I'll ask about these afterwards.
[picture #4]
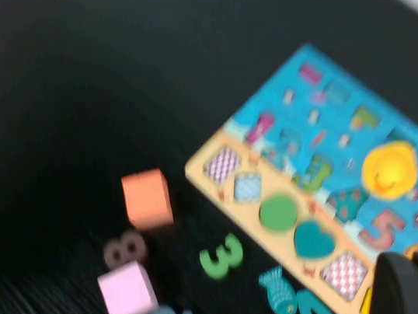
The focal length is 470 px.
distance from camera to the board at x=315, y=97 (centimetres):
49.6
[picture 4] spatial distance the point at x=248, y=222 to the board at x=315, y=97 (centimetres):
15.4
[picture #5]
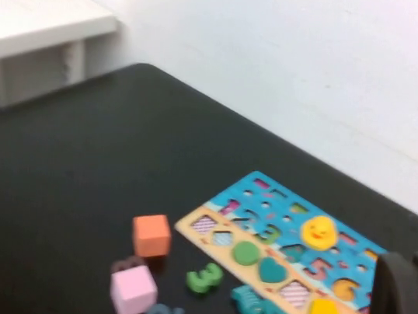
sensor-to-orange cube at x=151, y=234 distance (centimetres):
56.7
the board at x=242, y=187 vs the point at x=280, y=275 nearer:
point at x=280, y=275
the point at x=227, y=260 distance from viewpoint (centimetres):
59.2
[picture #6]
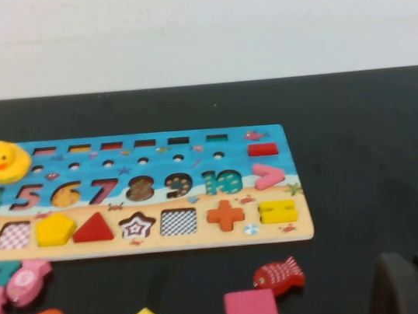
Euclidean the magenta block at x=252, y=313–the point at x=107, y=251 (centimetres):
16.2
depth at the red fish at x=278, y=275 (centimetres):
39.1
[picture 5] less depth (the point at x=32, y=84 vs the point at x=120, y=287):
point at x=120, y=287
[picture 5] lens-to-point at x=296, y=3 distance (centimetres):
72.7
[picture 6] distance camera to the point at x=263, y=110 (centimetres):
62.2
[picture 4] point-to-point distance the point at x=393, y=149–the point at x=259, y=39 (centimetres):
19.0
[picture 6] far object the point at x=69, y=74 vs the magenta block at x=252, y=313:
point at x=69, y=74
